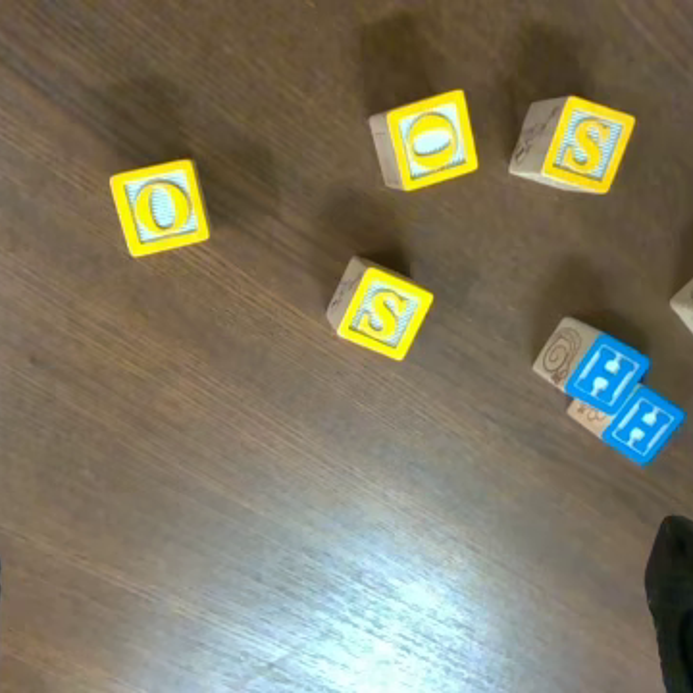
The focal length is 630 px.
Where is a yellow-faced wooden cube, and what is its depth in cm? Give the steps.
Pixel: (382, 305)
Opposite edges: (360, 346), (394, 274)
Apparent span = sqrt((394 - 360)^2 + (346 - 274)^2) = 80 px
True span ≈ 3.2 cm
Depth = focal length * true span / apparent span = 630 * 3.2 / 80 = 25.2 cm
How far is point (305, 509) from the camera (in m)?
0.309
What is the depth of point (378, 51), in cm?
25.1
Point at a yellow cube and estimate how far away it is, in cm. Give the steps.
Pixel: (158, 201)
Opposite edges: (150, 165), (171, 249)
Apparent span = sqrt((171 - 150)^2 + (249 - 165)^2) = 87 px
True span ≈ 3.1 cm
Depth = focal length * true span / apparent span = 630 * 3.1 / 87 = 22.4 cm
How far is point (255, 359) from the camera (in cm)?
28.3
